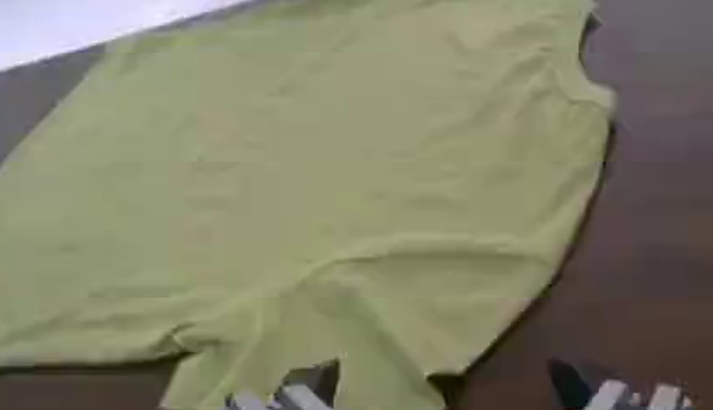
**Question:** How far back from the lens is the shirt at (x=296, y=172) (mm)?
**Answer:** roughly 435 millimeters

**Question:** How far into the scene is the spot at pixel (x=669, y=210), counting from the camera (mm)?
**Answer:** roughly 301 millimeters

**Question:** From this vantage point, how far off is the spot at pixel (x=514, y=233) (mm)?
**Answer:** roughly 321 millimeters

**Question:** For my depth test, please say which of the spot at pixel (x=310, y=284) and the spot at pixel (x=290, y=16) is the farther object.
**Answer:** the spot at pixel (x=290, y=16)

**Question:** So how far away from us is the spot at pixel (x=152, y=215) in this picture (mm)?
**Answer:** roughly 458 millimeters

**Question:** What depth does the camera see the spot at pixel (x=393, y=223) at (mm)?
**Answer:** roughly 356 millimeters

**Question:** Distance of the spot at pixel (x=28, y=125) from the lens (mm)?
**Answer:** roughly 704 millimeters

